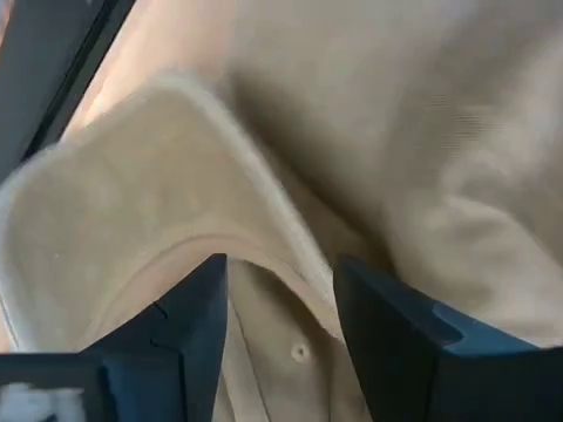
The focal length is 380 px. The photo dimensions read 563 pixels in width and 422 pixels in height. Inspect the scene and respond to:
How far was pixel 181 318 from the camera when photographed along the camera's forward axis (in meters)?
0.068

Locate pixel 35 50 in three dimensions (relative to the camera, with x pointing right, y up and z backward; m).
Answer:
(-0.138, 0.090, -0.202)

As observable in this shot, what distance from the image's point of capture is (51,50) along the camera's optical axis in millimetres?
200

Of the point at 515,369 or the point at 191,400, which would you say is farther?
the point at 191,400

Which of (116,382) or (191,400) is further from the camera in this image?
(191,400)

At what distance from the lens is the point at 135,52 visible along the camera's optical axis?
19.4cm

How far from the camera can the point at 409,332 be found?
0.067 m

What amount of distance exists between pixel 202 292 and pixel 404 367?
0.134 ft

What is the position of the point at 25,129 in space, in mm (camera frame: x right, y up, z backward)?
(-150, 48, -211)

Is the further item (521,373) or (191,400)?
(191,400)

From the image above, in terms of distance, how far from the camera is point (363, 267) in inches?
3.73

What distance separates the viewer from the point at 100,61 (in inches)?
7.79

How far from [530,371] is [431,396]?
22 mm

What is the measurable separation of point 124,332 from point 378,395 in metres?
0.053

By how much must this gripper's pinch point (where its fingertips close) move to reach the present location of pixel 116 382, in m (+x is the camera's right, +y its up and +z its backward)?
(-0.019, 0.001, 0.073)

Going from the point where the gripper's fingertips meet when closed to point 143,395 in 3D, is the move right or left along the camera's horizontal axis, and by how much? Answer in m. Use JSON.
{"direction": "left", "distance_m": 0.019}

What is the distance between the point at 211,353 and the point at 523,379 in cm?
5.7

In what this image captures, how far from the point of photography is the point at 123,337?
0.060m

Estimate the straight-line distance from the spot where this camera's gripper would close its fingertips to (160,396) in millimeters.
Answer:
63

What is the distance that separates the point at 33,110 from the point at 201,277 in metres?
0.189

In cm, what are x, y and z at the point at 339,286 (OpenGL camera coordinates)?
(1.5, -2.0, -10.0)

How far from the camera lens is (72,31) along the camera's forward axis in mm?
196

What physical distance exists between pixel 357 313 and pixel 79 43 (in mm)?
202

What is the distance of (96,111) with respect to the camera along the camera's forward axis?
7.96 inches
